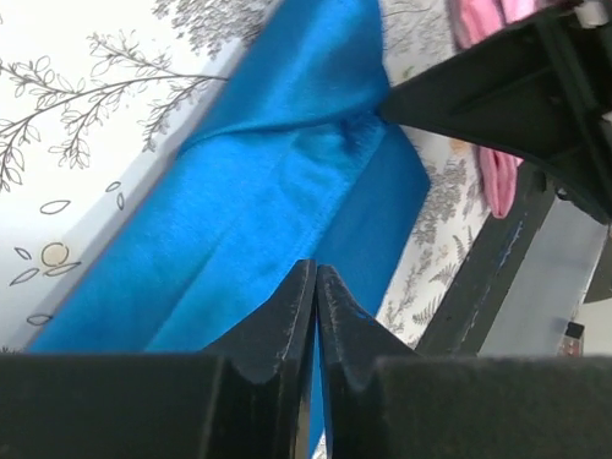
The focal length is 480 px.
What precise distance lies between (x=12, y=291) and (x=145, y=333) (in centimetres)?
4.0

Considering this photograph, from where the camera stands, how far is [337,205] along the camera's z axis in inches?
8.83

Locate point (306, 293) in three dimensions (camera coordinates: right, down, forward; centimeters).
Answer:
(0.0, 1.5, 11.4)

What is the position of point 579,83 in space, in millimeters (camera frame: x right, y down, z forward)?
(115, -61, 194)

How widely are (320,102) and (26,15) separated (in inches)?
3.89

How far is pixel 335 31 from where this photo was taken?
18.0 cm

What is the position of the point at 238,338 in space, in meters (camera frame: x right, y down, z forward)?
(-0.012, 0.019, 0.086)

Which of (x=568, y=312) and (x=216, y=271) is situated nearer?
(x=216, y=271)

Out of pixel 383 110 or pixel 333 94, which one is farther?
pixel 383 110

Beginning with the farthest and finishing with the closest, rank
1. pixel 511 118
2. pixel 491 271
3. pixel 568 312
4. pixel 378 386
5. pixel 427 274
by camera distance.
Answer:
1. pixel 568 312
2. pixel 491 271
3. pixel 427 274
4. pixel 511 118
5. pixel 378 386

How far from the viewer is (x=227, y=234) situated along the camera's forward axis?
0.174 meters

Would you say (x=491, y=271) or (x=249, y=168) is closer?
(x=249, y=168)

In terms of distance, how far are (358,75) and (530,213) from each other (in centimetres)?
38.7

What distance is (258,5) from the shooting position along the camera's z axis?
0.177 metres

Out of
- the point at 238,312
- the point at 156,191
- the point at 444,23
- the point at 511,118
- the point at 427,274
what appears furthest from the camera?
the point at 427,274

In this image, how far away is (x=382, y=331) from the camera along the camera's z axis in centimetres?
9.0

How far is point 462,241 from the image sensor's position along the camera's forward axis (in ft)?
1.238

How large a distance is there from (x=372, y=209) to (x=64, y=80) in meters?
0.157

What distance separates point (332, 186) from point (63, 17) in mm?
124

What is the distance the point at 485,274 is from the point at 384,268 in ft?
0.702

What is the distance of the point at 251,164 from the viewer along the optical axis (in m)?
0.175

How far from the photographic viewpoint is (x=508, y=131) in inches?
8.61

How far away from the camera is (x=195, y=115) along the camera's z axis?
0.549 feet
